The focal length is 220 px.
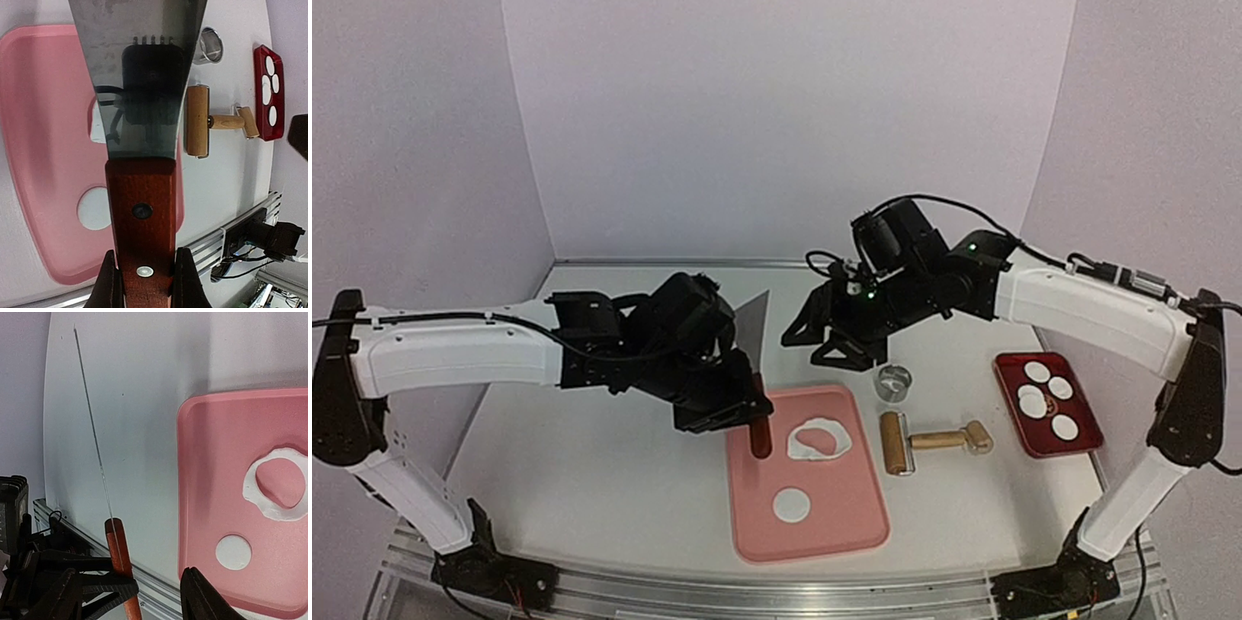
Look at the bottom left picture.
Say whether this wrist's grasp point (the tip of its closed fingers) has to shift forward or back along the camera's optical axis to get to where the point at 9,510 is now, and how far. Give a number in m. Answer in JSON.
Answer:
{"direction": "forward", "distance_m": 0.025}

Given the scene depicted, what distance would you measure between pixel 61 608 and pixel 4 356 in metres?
0.668

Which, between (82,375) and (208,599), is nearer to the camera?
(208,599)

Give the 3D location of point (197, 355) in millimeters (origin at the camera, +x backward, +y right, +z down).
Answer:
(-283, 65, -155)

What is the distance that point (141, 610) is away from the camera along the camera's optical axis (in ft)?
1.334

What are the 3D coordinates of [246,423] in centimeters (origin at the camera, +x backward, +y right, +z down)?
(-25.7, 11.5, -5.3)

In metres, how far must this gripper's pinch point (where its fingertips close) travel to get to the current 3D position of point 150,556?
0.319

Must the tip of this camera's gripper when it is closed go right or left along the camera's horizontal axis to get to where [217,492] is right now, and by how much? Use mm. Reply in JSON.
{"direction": "right", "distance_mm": 93}

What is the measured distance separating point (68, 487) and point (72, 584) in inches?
19.91

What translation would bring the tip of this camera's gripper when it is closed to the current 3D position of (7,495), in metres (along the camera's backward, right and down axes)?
(-0.027, -0.088, -0.032)

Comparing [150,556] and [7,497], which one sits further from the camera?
[150,556]

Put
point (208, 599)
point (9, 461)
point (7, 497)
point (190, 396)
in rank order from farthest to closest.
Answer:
point (9, 461), point (190, 396), point (7, 497), point (208, 599)

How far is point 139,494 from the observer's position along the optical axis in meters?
0.388

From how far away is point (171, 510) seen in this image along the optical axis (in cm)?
34.9

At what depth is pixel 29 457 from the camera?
601 mm

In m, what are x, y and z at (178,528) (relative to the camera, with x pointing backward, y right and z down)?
(-0.346, 0.040, 0.100)

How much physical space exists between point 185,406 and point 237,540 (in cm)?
20.0

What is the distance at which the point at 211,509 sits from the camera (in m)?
0.302

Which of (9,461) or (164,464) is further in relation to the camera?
(9,461)

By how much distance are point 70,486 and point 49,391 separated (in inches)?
11.03

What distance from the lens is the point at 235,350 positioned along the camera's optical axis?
24.9cm

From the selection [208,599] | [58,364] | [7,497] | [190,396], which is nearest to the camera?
[208,599]

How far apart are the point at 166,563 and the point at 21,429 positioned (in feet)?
1.753

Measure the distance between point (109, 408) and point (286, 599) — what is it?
0.438 meters

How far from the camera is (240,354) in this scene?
9.70 inches

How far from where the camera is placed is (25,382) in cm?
54.2

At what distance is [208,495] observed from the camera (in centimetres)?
30.3
